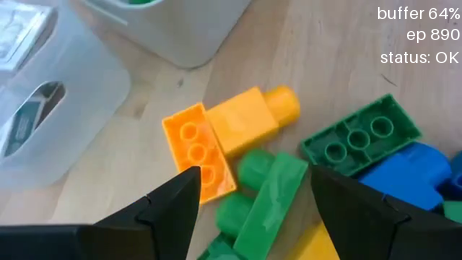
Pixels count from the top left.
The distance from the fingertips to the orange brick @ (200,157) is 59 mm.
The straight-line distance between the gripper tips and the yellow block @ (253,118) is 49 mm.
